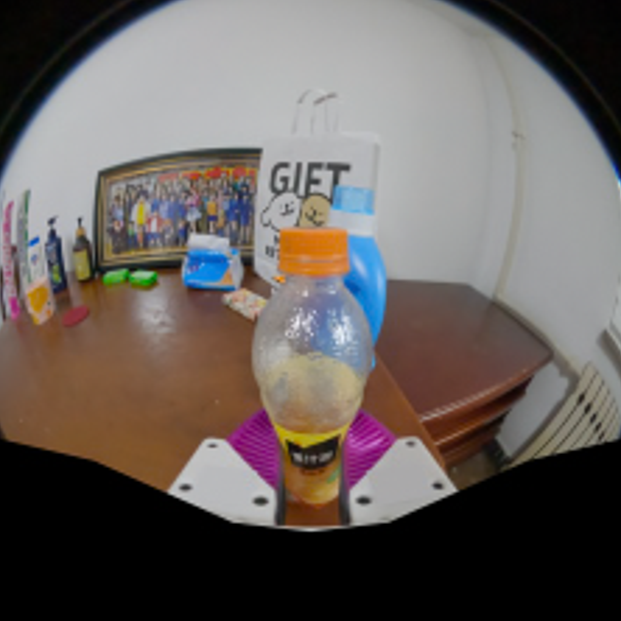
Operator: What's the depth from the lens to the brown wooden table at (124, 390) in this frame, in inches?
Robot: approx. 9.6 inches
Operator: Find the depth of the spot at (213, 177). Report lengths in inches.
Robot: approx. 23.3 inches
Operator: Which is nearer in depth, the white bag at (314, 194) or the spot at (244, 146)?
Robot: the white bag at (314, 194)
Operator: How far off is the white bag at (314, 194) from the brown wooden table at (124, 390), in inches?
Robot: approx. 18.2 inches
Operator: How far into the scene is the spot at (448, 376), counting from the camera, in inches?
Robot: approx. 17.0 inches
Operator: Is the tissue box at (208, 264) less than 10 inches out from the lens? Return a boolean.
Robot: false
